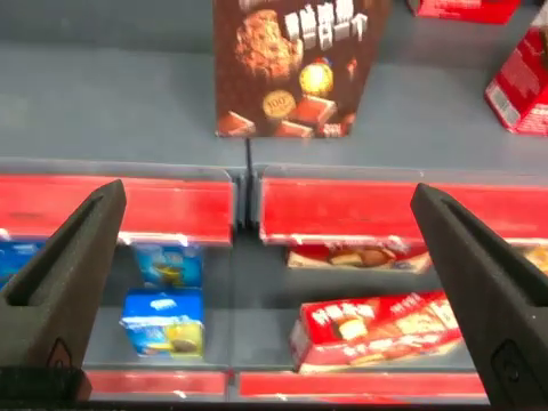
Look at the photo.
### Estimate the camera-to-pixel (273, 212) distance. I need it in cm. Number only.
24.5

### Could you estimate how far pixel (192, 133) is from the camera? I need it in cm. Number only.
25.1

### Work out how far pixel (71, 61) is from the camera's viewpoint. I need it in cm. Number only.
29.0

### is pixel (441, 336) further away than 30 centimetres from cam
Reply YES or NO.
YES

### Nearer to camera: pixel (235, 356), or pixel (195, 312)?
pixel (195, 312)

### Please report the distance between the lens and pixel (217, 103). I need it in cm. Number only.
22.8

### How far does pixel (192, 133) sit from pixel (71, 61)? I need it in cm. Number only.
13.4

